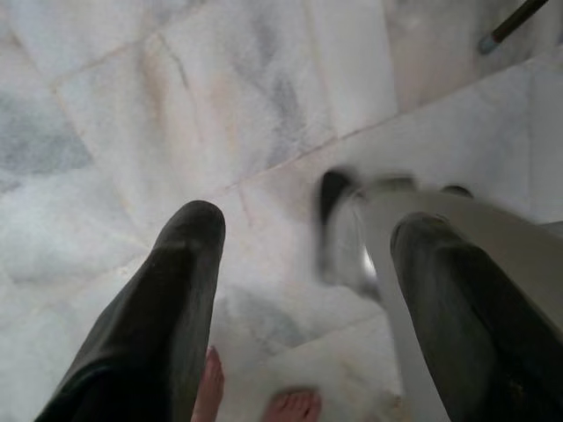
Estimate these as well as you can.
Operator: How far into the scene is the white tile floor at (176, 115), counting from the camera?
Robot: about 60.7 cm
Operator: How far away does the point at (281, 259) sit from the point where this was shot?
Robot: about 65.4 cm
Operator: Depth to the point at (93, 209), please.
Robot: about 63.8 cm
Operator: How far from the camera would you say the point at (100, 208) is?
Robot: about 63.7 cm
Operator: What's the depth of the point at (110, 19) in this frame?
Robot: about 58.2 cm
